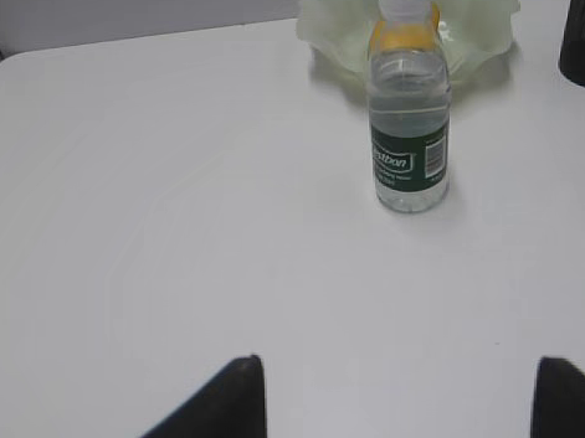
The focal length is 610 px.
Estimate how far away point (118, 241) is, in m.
0.476
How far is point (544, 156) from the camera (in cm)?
51.8
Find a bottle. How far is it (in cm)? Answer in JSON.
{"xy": [409, 88], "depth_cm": 39.9}
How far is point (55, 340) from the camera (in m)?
0.418
